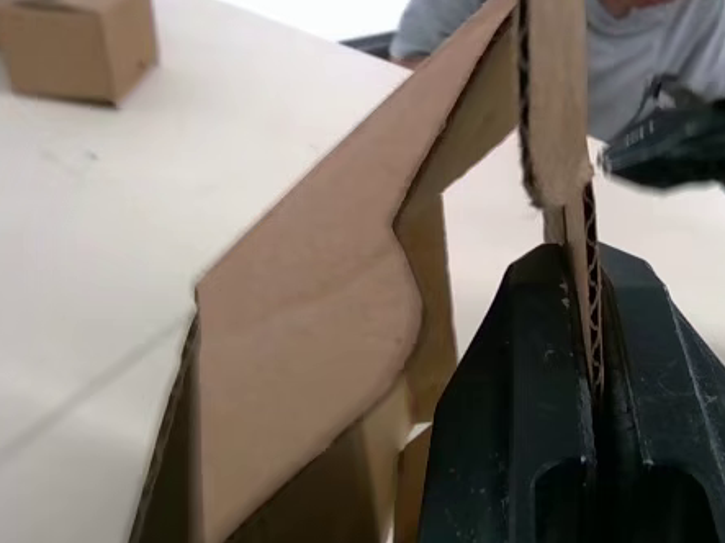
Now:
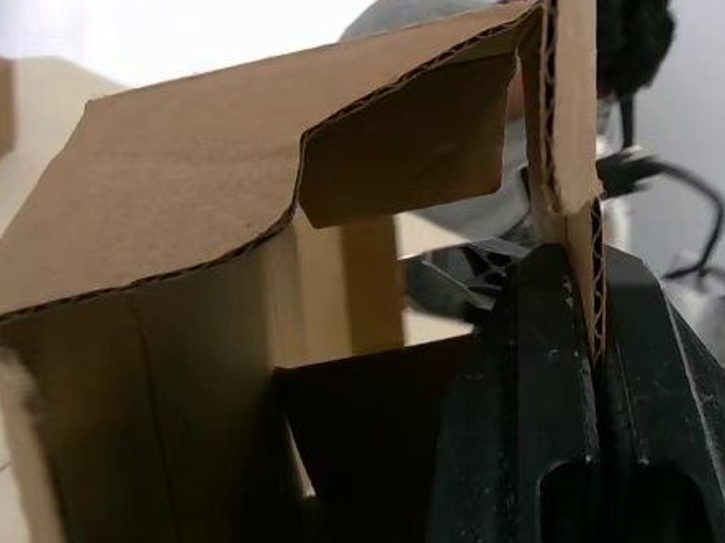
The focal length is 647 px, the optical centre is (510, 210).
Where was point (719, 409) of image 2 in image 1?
on the gripper
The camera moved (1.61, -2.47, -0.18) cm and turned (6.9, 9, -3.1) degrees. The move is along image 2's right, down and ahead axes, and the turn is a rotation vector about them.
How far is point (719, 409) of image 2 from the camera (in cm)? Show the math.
Match in image 1: it moves with the camera, so can't triangulate
Depth by eye: about 6.5 cm
